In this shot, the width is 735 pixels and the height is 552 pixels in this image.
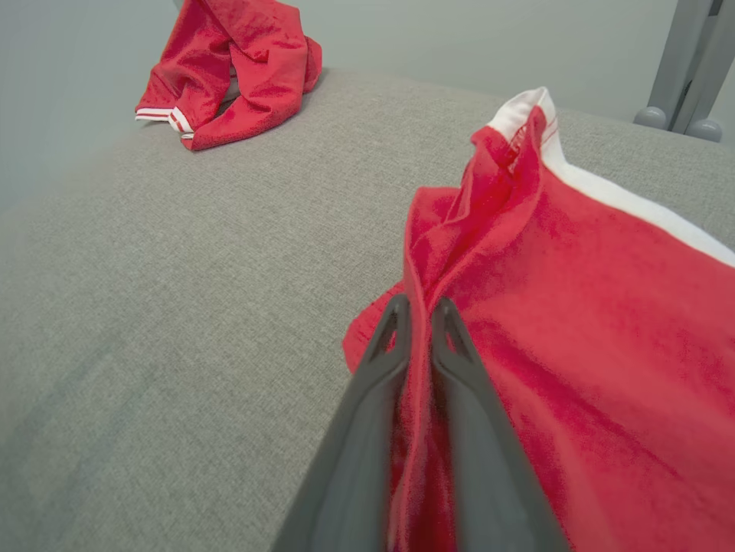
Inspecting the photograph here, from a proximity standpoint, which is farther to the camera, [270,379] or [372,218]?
[372,218]

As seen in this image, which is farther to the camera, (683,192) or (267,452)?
(683,192)

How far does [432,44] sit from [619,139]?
488 mm

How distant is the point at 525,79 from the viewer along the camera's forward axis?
56.7 centimetres

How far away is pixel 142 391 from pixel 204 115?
0.28 meters

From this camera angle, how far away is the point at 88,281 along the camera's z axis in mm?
288

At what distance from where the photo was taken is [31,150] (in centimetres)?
75.7

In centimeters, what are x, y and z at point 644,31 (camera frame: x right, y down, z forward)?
(34.3, -30.6, 42.3)

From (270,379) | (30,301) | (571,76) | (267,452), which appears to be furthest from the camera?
(571,76)

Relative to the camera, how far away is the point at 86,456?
204mm

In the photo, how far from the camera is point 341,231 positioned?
0.24 meters

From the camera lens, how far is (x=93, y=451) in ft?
0.67

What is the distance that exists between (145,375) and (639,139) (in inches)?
14.11

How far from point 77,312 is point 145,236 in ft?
0.22

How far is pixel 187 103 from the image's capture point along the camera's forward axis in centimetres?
38.7

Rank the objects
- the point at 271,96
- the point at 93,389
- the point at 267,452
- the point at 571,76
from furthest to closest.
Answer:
the point at 571,76 > the point at 271,96 > the point at 93,389 > the point at 267,452

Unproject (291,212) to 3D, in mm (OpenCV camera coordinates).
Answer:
(-52, -44, 270)

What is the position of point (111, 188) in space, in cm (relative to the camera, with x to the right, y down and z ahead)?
(-23.5, -8.0, 36.8)

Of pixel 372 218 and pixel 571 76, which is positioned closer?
pixel 372 218

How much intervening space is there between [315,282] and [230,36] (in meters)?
0.32

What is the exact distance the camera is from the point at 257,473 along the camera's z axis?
0.553ft

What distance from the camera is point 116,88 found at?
0.82 meters

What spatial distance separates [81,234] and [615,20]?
2.069ft
